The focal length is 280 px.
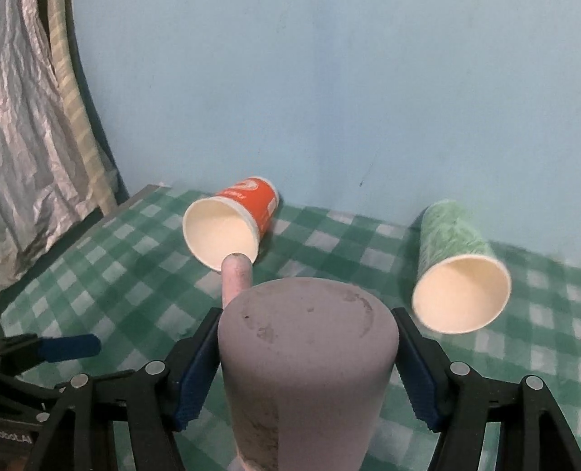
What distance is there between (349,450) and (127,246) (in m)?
0.37

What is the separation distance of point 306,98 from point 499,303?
11.52 inches

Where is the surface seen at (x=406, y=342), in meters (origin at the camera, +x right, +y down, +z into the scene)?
(0.041, 0.038, 0.088)

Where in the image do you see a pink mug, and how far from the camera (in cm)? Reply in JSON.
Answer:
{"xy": [305, 379], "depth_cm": 7.3}

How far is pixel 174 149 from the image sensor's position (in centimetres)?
43.8

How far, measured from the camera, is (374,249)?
0.31 metres

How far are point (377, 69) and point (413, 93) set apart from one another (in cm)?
4.5

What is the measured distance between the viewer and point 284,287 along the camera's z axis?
4.42 inches

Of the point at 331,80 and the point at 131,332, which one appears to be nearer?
the point at 131,332

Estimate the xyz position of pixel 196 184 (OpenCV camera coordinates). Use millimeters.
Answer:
(-164, -88, 462)

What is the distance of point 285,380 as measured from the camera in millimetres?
73

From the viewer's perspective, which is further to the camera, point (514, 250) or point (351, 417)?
point (514, 250)

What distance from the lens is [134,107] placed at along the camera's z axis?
0.42m

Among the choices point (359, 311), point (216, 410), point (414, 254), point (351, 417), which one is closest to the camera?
point (351, 417)

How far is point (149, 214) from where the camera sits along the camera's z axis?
0.41 metres

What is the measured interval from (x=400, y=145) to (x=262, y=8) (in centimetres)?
23.0

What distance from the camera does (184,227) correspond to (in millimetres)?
284

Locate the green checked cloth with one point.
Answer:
[545,334]

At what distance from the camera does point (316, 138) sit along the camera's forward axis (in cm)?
32.4
